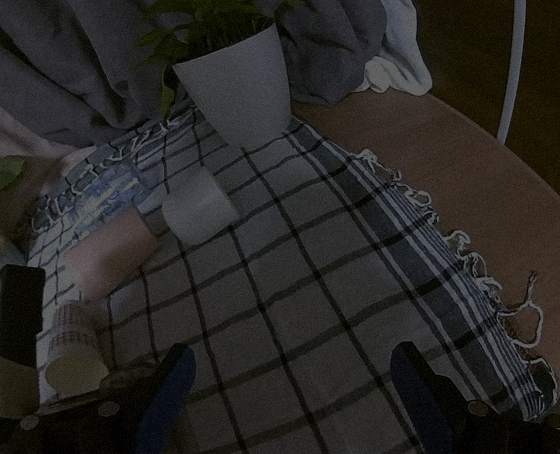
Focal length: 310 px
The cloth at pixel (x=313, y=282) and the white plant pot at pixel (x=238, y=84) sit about 9.5 inches from each other.
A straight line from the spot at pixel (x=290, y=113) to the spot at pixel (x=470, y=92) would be 9.9 inches long.
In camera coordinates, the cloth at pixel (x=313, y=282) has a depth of 10.1 inches.
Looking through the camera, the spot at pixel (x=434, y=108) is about 14.7 inches away.
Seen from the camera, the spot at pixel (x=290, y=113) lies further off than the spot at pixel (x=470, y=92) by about 4.0 inches.
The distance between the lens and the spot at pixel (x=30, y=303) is 4.4 inches.
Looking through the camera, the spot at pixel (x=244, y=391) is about 8.4 inches away.
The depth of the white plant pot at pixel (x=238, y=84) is 12.9 inches.
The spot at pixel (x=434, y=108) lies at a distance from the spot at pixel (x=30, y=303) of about 18.9 inches.
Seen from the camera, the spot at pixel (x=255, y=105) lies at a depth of 14.2 inches.
